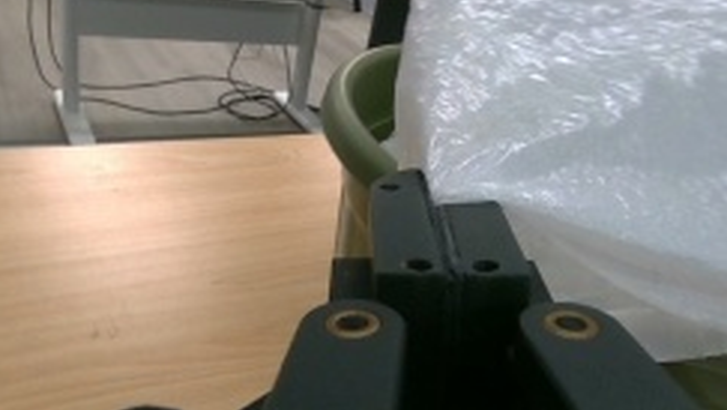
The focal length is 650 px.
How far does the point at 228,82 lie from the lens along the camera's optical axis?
246.0cm

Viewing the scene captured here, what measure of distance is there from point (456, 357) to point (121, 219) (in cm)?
43.3

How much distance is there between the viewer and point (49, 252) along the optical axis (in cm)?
42.8

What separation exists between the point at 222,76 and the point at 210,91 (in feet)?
0.563

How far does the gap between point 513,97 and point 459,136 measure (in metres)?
0.019

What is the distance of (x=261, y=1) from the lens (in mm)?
2058

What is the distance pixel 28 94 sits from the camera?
2017mm

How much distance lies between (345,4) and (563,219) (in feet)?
13.036

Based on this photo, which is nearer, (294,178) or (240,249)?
(240,249)

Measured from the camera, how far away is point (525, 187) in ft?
0.405

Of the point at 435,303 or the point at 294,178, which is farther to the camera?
the point at 294,178

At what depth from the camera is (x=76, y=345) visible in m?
0.361

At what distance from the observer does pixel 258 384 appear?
1.192 ft

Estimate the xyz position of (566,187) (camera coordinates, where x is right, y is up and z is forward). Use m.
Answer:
(0.040, 0.003, 0.126)

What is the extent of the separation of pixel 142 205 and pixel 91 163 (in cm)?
7.7

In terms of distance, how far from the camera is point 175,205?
20.07 inches

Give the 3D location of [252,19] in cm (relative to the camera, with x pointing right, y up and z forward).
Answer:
(-34.2, 57.4, 207.2)

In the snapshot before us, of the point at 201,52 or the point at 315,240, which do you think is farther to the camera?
the point at 201,52

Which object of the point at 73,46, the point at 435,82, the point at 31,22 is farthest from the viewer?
the point at 31,22

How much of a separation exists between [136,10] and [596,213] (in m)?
1.971

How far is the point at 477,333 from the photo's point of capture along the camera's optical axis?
8.7cm

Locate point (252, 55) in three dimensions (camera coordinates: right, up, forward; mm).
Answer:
(-453, 613, 2741)

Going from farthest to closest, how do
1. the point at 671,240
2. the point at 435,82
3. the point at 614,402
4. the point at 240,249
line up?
the point at 240,249 → the point at 435,82 → the point at 671,240 → the point at 614,402
